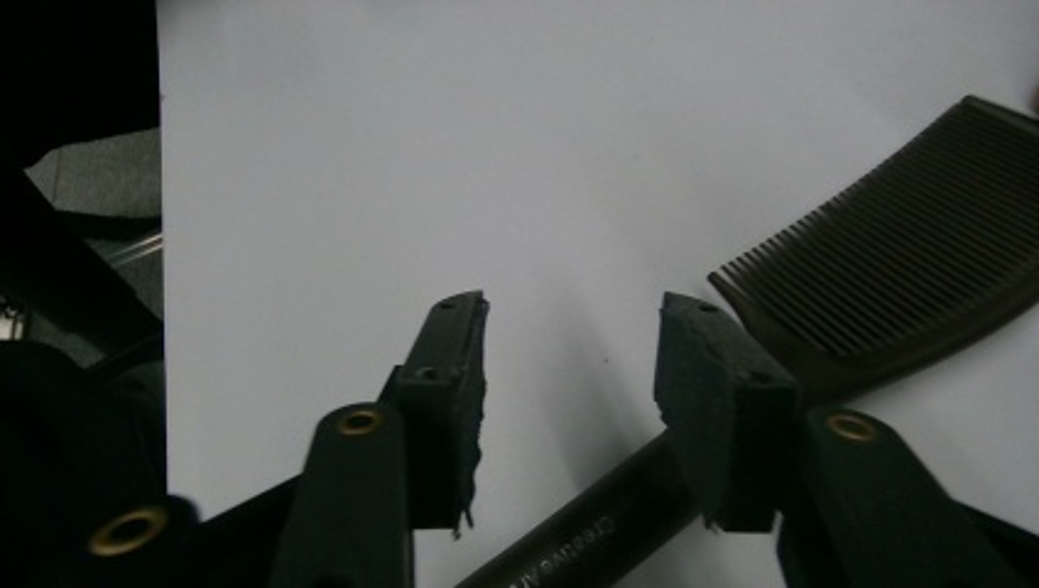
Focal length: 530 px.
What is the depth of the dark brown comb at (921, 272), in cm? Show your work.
Real size ≈ 5.1 cm
Edge pixels: (860, 183), (970, 342)
Size in the image = √((970 - 860)² + (342 - 183)²) = 193 px
Distance from the camera = focal length × real size / size in the image = 530 × 5.1 / 193 = 14.0 cm
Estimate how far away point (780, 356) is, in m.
0.13
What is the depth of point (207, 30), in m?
0.28
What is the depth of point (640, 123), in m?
0.18
